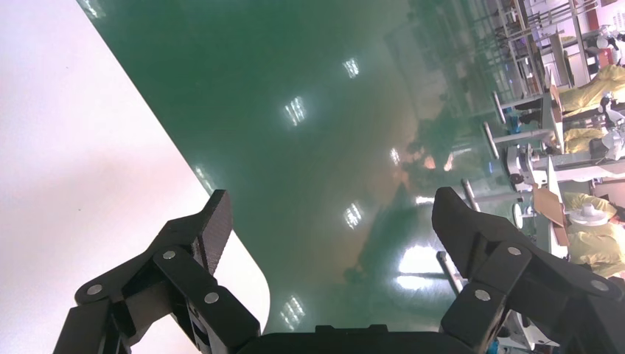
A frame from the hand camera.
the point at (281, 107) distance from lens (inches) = 18
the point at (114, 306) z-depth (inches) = 3
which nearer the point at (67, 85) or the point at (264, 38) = point at (67, 85)
